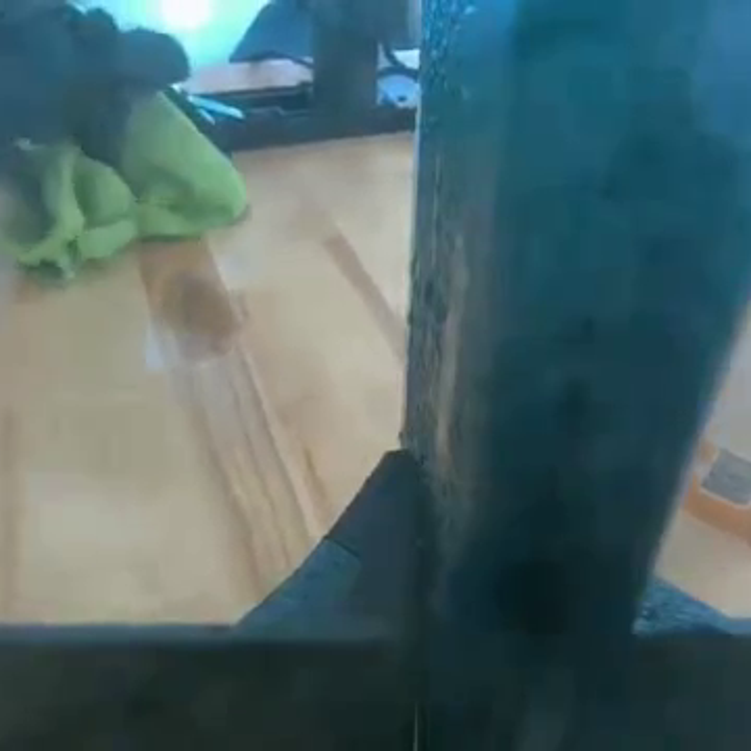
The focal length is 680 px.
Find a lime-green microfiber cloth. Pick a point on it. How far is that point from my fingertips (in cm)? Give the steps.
Where the fingertips would meet: pixel (461, 492), depth: about 10.9 cm
Lime-green microfiber cloth: pixel (88, 207), depth: about 43.8 cm
Ahead = object depth - fingertip depth = 43.8 - 10.9 = 32.9 cm
Right of the fingertips: about -21.0 cm
Down from the fingertips: about -12.8 cm
Total distance = sqrt(ahead^2 + right^2 + down^2) = sqrt(32.9^2 + (-21.0)^2 + (-12.8)^2) = 41.1 cm
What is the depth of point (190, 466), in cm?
32.9
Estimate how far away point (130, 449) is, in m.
0.334
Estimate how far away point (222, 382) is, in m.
0.371
